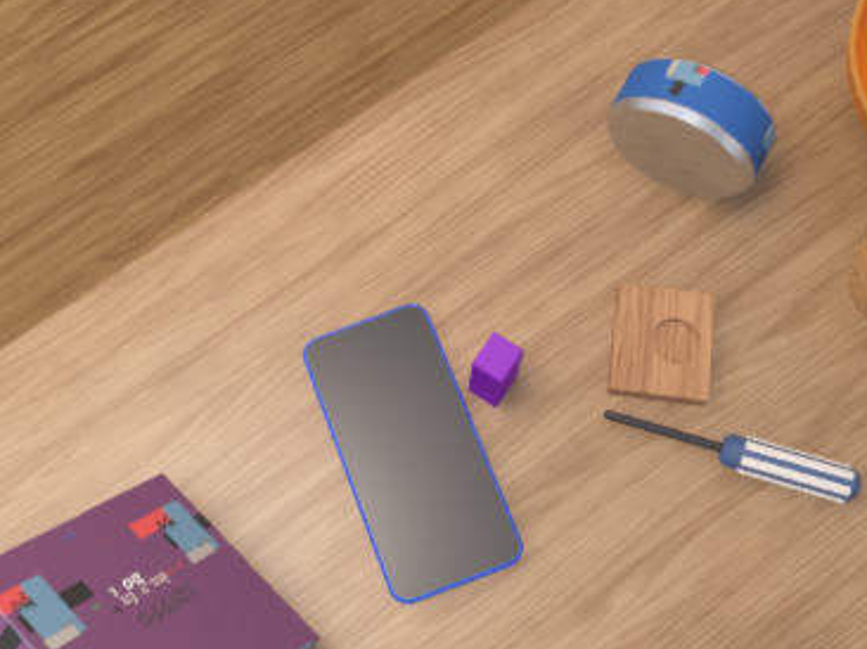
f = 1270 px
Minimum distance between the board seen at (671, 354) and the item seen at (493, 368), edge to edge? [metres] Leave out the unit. 0.049
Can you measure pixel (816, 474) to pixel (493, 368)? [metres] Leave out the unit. 0.174
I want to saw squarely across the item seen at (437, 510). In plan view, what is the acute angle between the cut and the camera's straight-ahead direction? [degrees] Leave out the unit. 69
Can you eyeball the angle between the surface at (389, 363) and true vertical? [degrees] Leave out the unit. 90
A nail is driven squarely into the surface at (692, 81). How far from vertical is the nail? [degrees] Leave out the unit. 11
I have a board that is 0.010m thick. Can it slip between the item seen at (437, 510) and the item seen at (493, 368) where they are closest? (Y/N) N
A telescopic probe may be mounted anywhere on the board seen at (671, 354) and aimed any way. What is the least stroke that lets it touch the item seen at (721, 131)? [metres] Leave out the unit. 0.053
